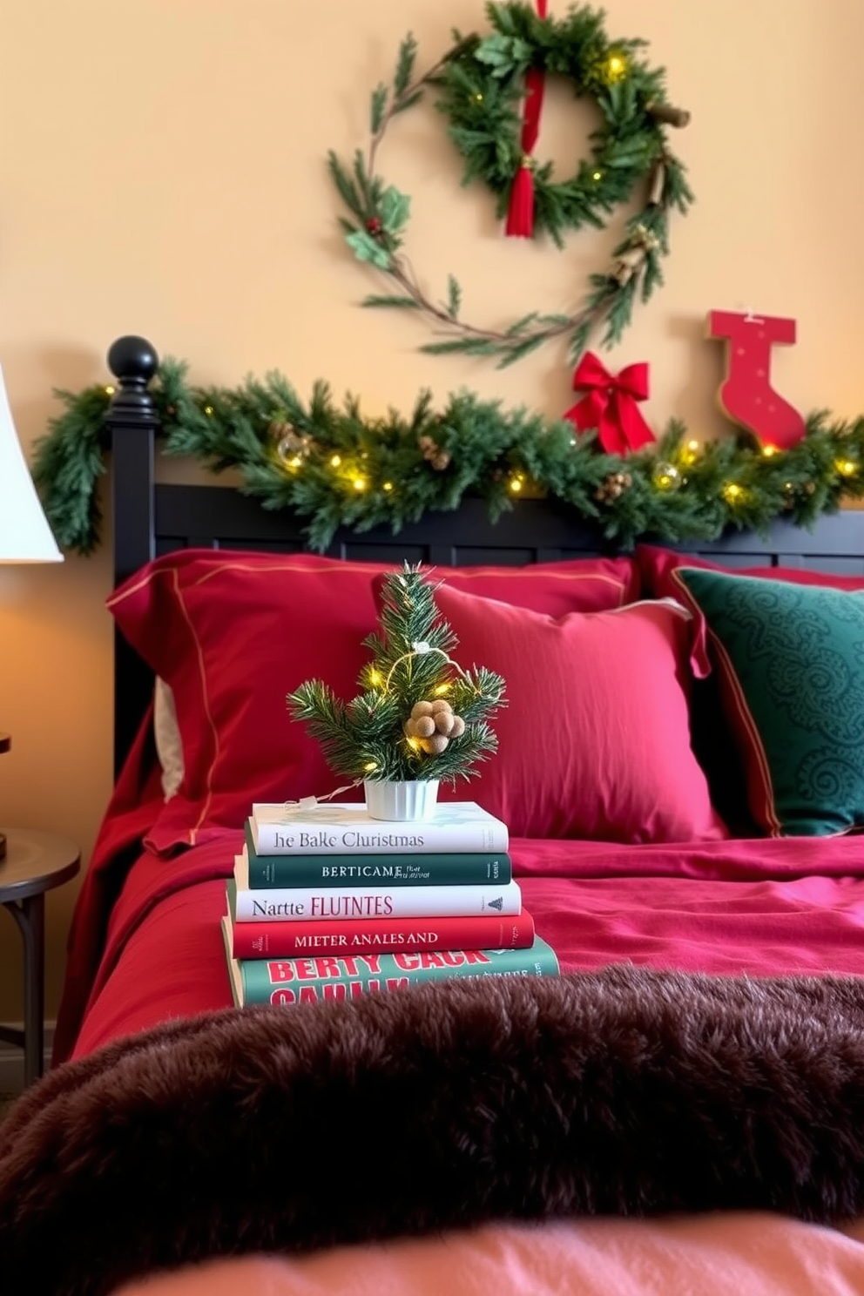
The red book at [380, 934] sits 1.17 m from the camera.
The white book at [367, 900] is at a depth of 1.18 m.
The estimated depth of the green book at [372, 971] from the camera is 1.12 m.
The red pillow at [275, 651] and the point at [264, 987] differ in depth, and the closer of them is the point at [264, 987].
The cream pillow at [167, 738] sits 1.91 m from the camera.
A straight line from the point at [264, 987] to the cream pillow at [167, 738] would be 0.88 m long.
The camera depth at the point at [349, 474] is 2.09 m.
